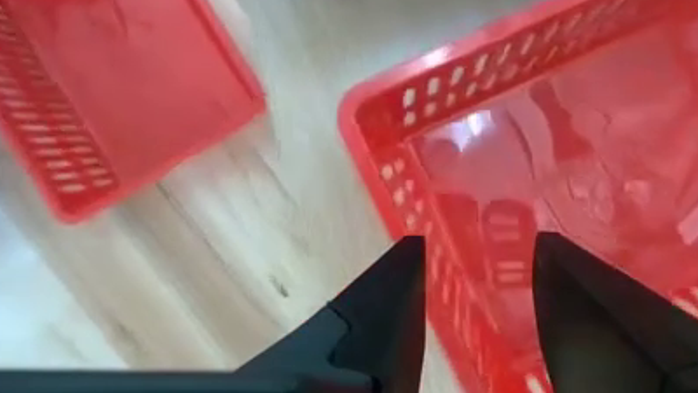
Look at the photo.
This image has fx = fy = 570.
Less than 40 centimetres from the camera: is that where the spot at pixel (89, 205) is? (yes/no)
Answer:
yes
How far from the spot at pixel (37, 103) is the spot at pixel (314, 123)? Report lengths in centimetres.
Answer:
Straight line: 14.5 centimetres.
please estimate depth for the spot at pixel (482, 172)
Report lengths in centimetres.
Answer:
It's roughly 30.1 centimetres from the lens.
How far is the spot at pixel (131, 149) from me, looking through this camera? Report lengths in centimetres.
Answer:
33.3 centimetres.
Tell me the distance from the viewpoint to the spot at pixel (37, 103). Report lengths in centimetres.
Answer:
31.8 centimetres or so.
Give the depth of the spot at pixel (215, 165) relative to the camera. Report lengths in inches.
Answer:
Depth: 13.2 inches.
